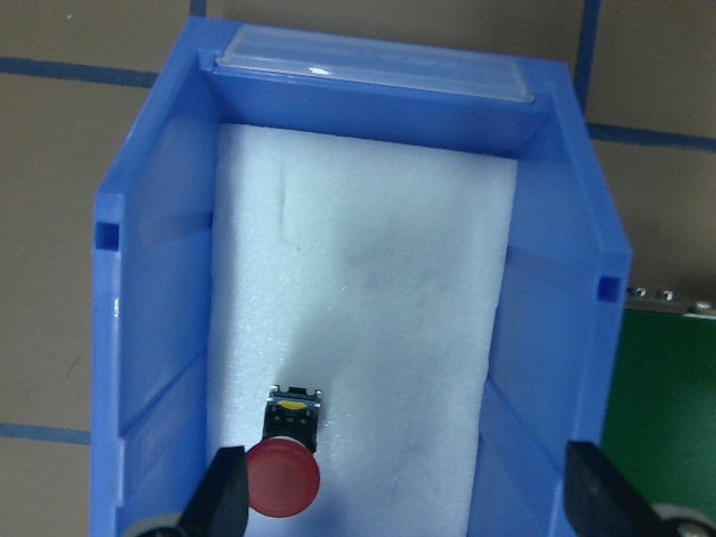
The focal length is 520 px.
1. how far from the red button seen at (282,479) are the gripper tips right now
Around 10 centimetres
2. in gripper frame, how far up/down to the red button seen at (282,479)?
Down by 5 centimetres
